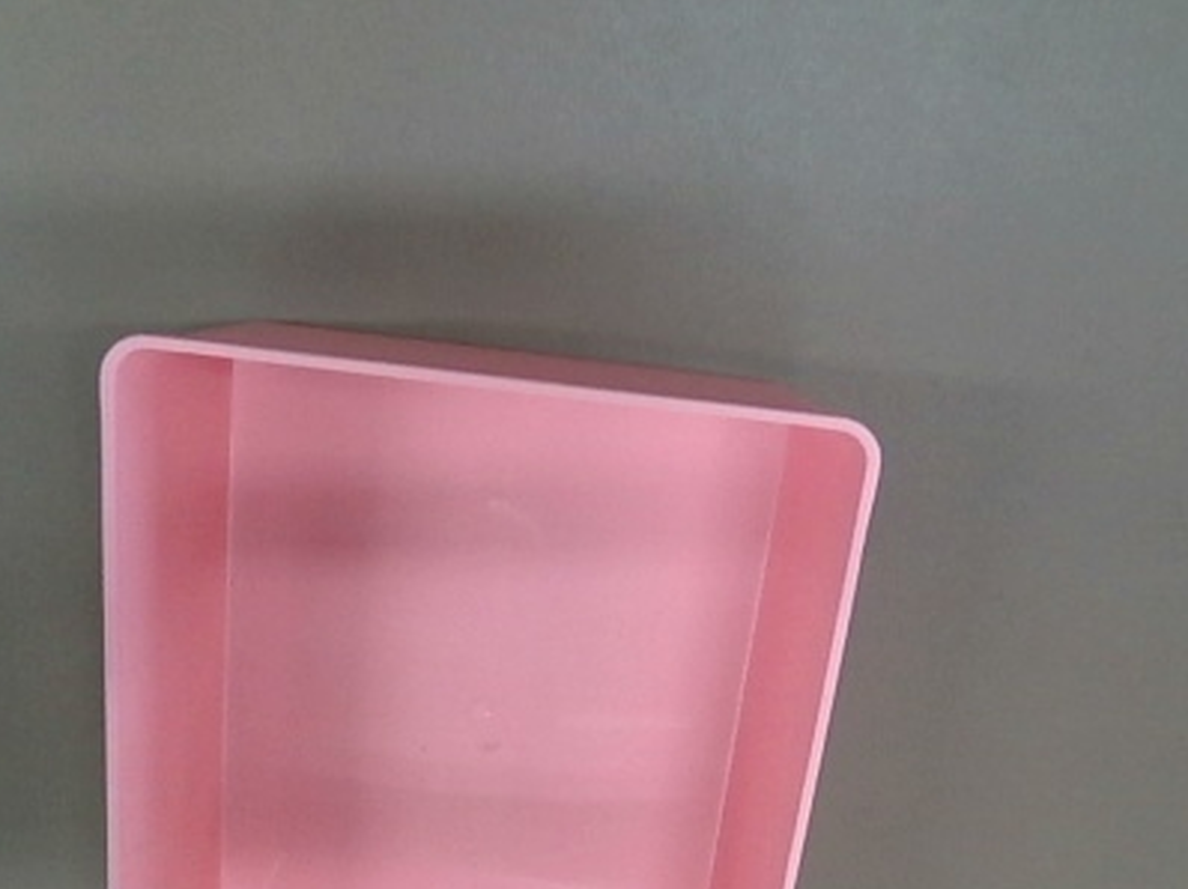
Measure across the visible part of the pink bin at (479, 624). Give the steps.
Real size: about 24.4 cm
Edges: (109, 736), (811, 788)
Size in the image = sqrt((811 - 109)^2 + (788 - 736)^2) = 704 px
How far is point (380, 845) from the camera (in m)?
0.52
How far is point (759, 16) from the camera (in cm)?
41.2
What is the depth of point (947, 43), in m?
0.42
